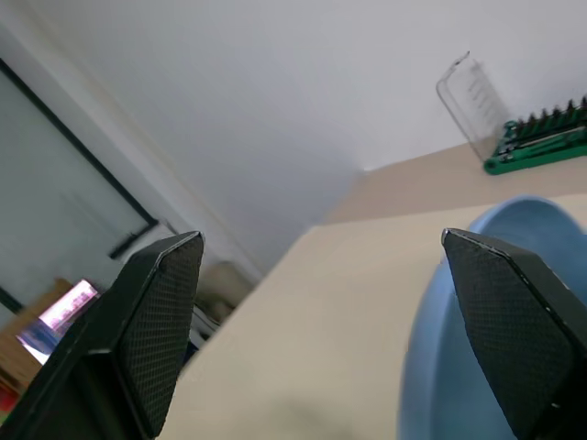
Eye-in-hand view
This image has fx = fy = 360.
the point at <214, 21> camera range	0.851 m
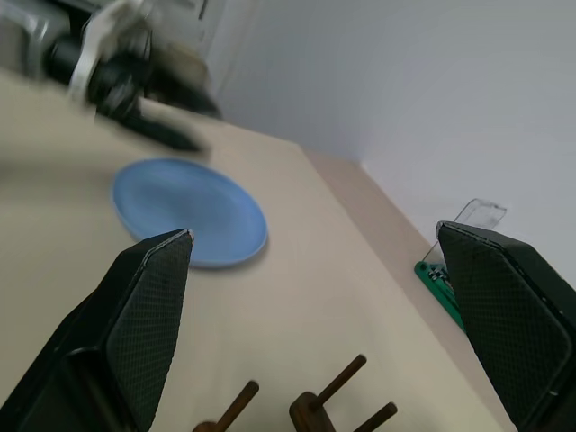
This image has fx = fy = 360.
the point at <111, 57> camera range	0.291 m
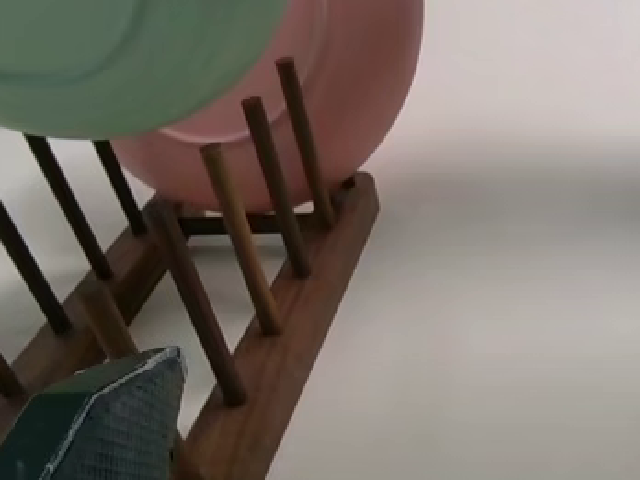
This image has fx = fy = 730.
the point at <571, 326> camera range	0.270 m
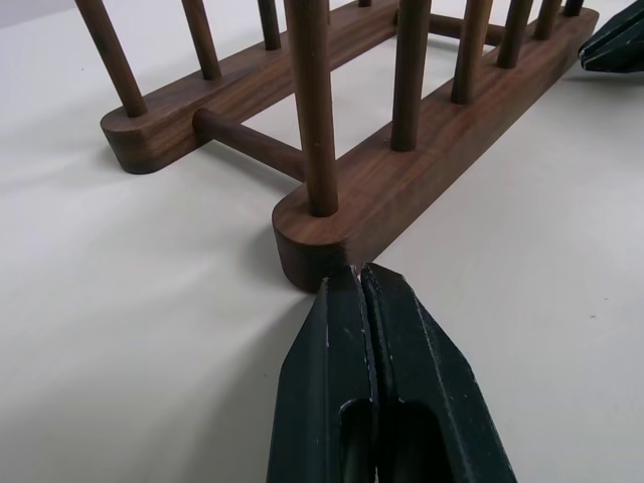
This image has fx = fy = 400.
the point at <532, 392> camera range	0.090 m
